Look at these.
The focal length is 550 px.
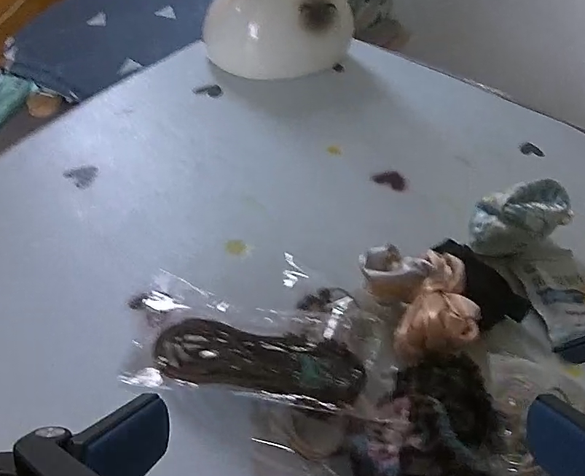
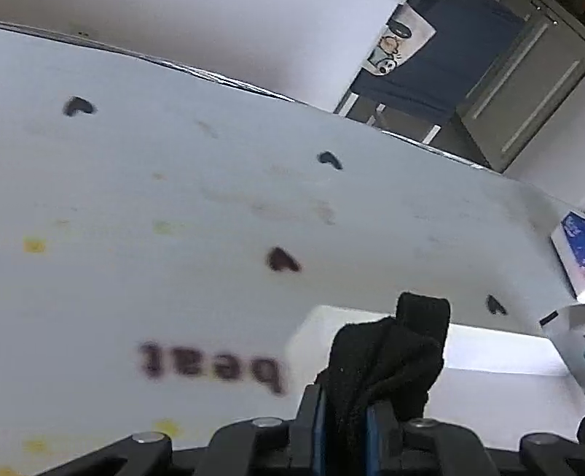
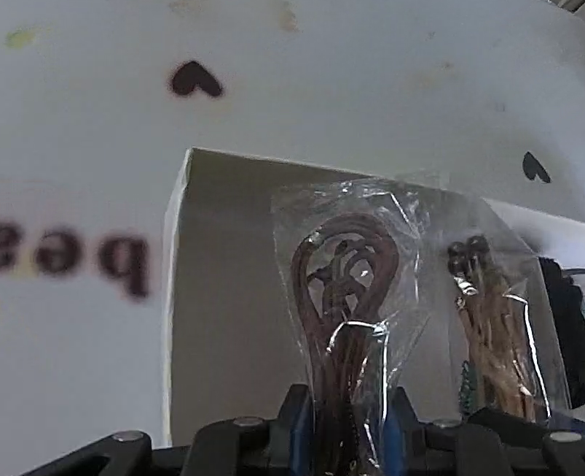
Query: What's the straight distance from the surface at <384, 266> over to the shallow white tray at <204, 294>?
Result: 76 mm
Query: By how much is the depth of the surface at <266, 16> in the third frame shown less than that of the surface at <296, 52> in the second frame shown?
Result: 1098 mm
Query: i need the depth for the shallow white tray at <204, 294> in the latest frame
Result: 212 mm
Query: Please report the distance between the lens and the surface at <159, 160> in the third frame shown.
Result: 236 mm
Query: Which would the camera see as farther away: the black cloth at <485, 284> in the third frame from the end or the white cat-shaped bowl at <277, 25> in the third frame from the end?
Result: The white cat-shaped bowl
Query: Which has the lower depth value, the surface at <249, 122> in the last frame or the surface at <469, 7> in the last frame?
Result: The surface at <249, 122> in the last frame
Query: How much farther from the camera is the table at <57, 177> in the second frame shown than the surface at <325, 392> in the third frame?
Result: 234 mm
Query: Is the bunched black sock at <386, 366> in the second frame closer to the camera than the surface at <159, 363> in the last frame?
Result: Yes
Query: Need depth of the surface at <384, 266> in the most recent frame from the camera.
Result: 175 mm
